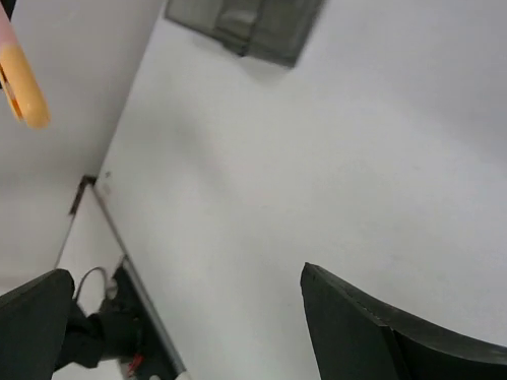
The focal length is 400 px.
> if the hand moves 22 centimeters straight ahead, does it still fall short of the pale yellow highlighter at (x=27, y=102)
no
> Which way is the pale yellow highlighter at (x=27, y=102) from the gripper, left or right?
left
